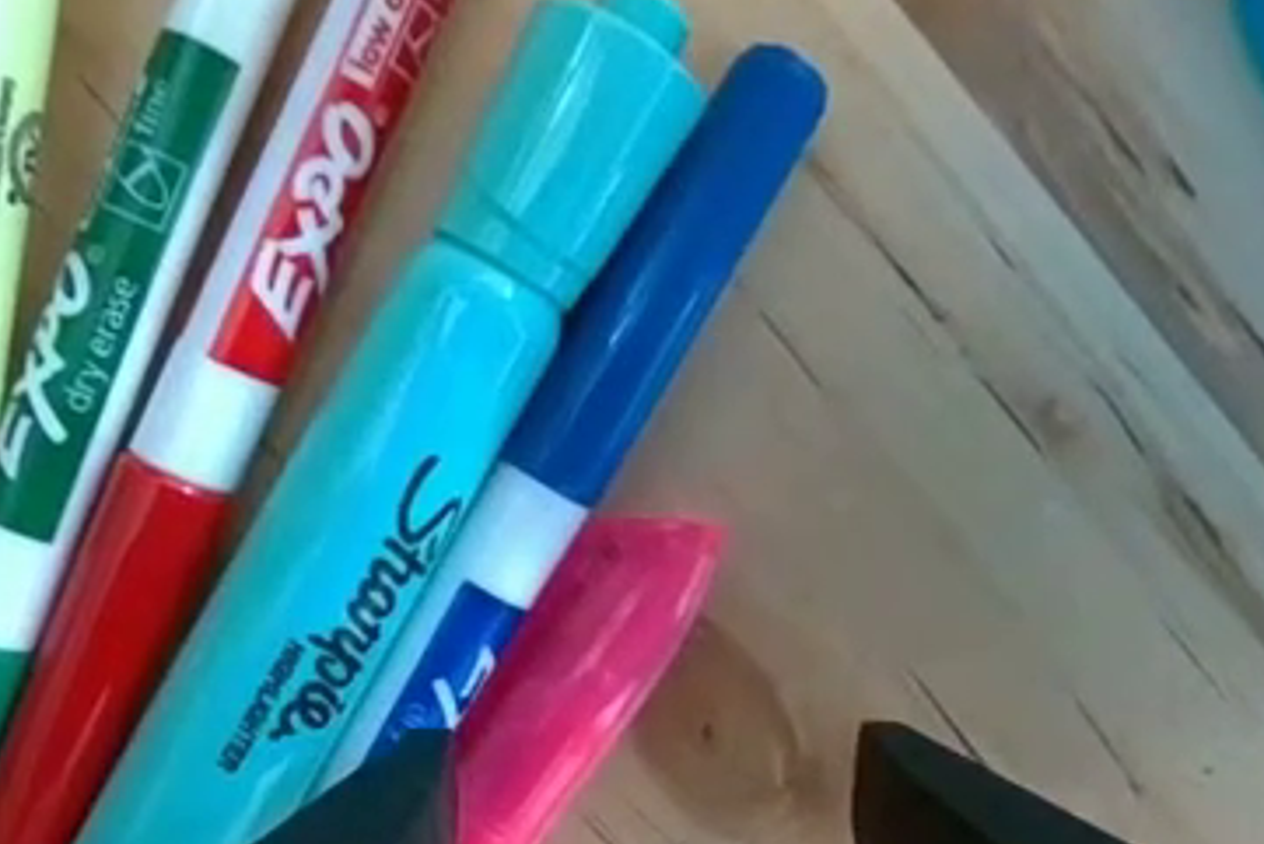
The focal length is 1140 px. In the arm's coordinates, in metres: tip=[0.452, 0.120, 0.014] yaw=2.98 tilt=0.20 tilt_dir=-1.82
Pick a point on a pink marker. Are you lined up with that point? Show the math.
Pink marker: at (582, 716)
Spot straight below the gripper: (642, 730)
Gap right in the image ~ -0.007 m
Gap up in the image ~ 0.004 m
Image right, in the arm's axes = (cos(yaw), sin(yaw)) = (cos(2.98), sin(2.98)) = (-0.987, 0.161)
Image up, in the arm's axes = (-sin(yaw), cos(yaw)) = (-0.161, -0.987)
Move = gap right * image right + gap up * image up = -0.007 * (-0.987, 0.161) + 0.004 * (-0.161, -0.987) = (0.006, -0.005) m
New position = tip + move = (0.452, 0.120) + (0.006, -0.005) = (0.458, 0.115) m
Distance to move = sqrt(0.006**2 + (-0.005)**2) = 0.008 m
Lined up (within 0.02 m)? 0.008 < 0.02, so yes
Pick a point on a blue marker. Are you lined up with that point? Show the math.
Blue marker: at (628, 348)
Spot straight below the gripper: (642, 730)
Gap right in the image ~ -0.003 m
Gap up in the image ~ 0.040 m
Image right, in the arm's axes = (cos(yaw), sin(yaw)) = (cos(2.98), sin(2.98)) = (-0.987, 0.161)
Image up, in the arm's axes = (-sin(yaw), cos(yaw)) = (-0.161, -0.987)
Move = gap right * image right + gap up * image up = -0.003 * (-0.987, 0.161) + 0.040 * (-0.161, -0.987) = (-0.003, -0.040) m
New position = tip + move = (0.452, 0.120) + (-0.003, -0.040) = (0.449, 0.080) m
Distance to move = sqrt((-0.003)**2 + (-0.040)**2) = 0.040 m
Lined up (within 0.02 m)? 0.040 >= 0.02, so no
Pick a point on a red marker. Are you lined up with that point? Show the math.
Red marker: at (173, 541)
Spot straight below the gripper: (642, 730)
Gap right in the image ~ -0.046 m
Gap up in the image ~ 0.022 m
Image right, in the arm's axes = (cos(yaw), sin(yaw)) = (cos(2.98), sin(2.98)) = (-0.987, 0.161)
Image up, in the arm's axes = (-sin(yaw), cos(yaw)) = (-0.161, -0.987)
Move = gap right * image right + gap up * image up = -0.046 * (-0.987, 0.161) + 0.022 * (-0.161, -0.987) = (0.042, -0.029) m
New position = tip + move = (0.452, 0.120) + (0.042, -0.029) = (0.494, 0.091) m
Distance to move = sqrt(0.042**2 + (-0.029)**2) = 0.051 m
Lined up (within 0.02 m)? 0.051 >= 0.02, so no
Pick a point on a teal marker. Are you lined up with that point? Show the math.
Teal marker: at (383, 576)
Spot straight below the gripper: (642, 730)
Gap right in the image ~ -0.025 m
Gap up in the image ~ 0.019 m
Image right, in the arm's axes = (cos(yaw), sin(yaw)) = (cos(2.98), sin(2.98)) = (-0.987, 0.161)
Image up, in the arm's axes = (-sin(yaw), cos(yaw)) = (-0.161, -0.987)
Move = gap right * image right + gap up * image up = -0.025 * (-0.987, 0.161) + 0.019 * (-0.161, -0.987) = (0.022, -0.023) m
New position = tip + move = (0.452, 0.120) + (0.022, -0.023) = (0.474, 0.097) m
Distance to move = sqrt(0.022**2 + (-0.023)**2) = 0.032 m
Lined up (within 0.02 m)? 0.032 >= 0.02, so no
